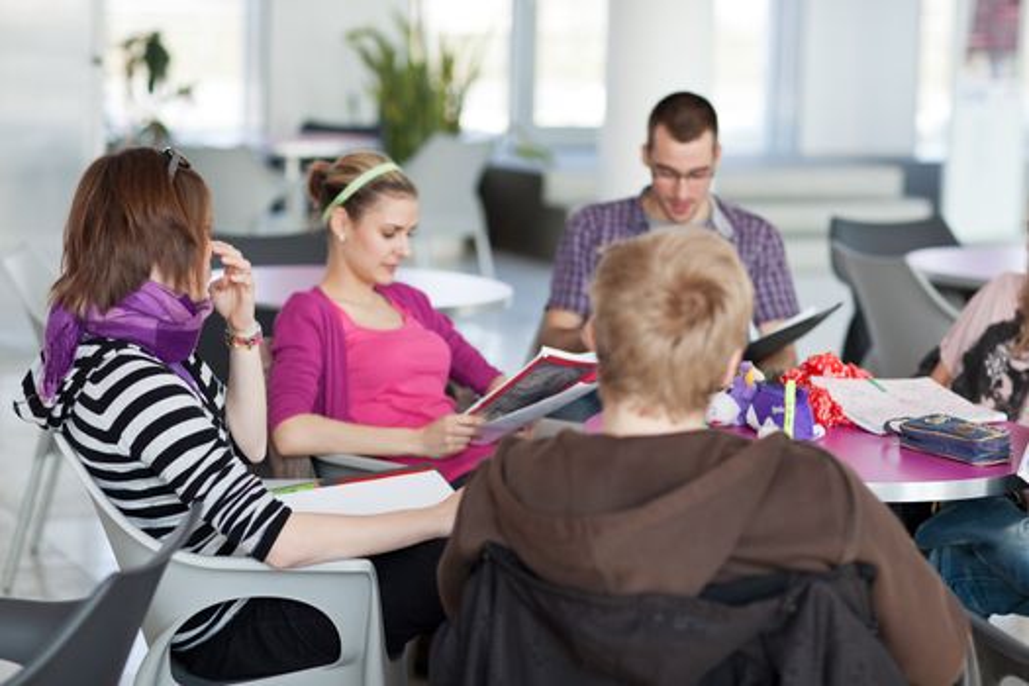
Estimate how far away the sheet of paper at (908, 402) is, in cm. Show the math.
Endpoints: (813, 381), (1005, 419)
Physical size ≈ 35.2 cm
Size in pixels = √((1005 - 813)² + (419 - 381)²) = 196 px
Focal length ≈ 1770 px
Distance = focal length × physical size / size in pixels = 1770 × 35.2 / 196 = 317.9 cm
